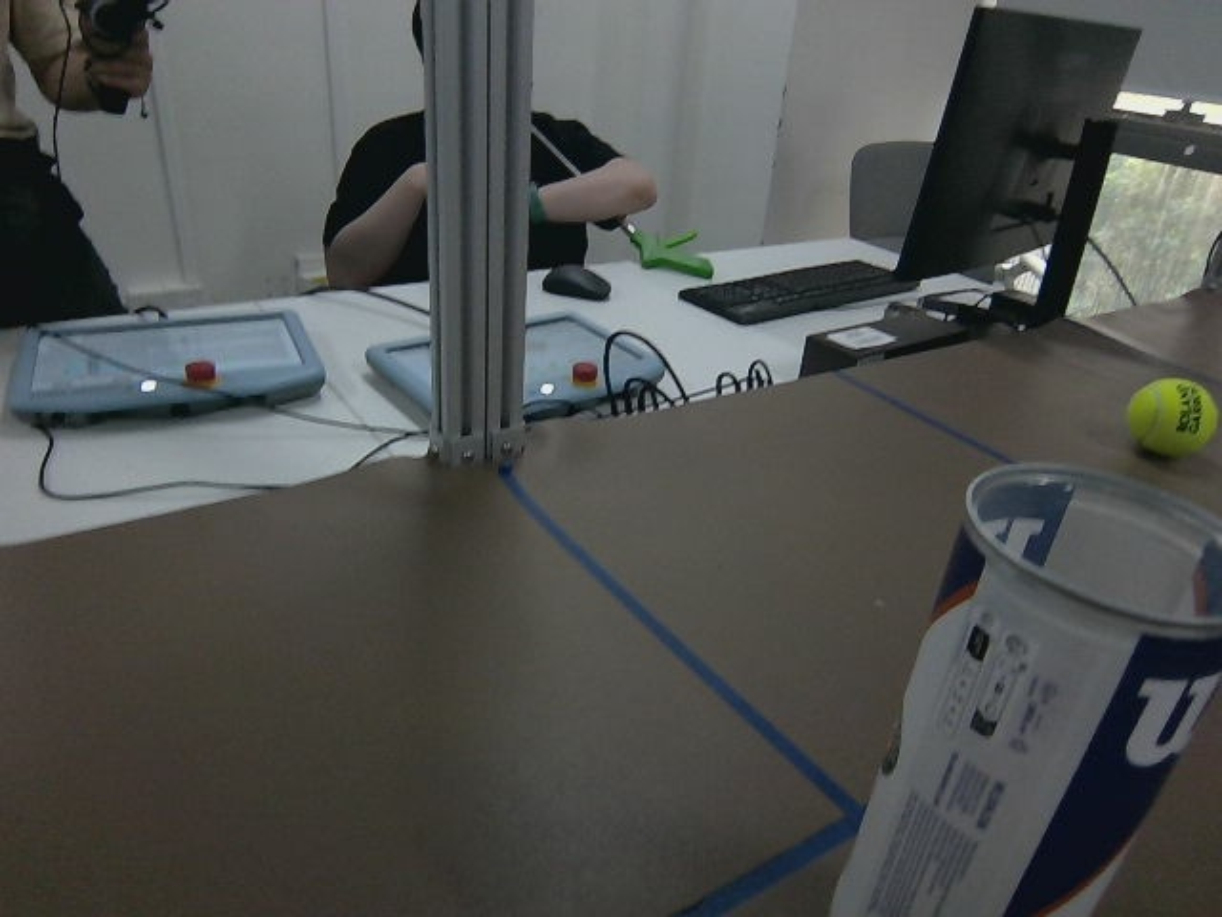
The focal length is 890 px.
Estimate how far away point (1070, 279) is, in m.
1.190
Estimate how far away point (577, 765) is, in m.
0.422
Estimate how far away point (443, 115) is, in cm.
54.3
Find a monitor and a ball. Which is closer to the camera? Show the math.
Monitor: pixel (1037, 75), depth ≈ 109.9 cm
Ball: pixel (1173, 411), depth ≈ 74.7 cm
Compare the depths: 74.7 < 109.9
Closer: ball
